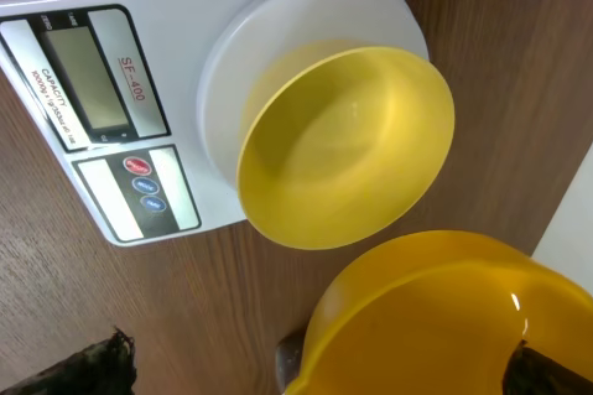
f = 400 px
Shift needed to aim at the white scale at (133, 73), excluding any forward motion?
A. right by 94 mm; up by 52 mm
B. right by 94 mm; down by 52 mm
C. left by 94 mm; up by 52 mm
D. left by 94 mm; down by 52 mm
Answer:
C
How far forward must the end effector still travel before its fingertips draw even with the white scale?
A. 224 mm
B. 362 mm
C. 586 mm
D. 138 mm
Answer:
D
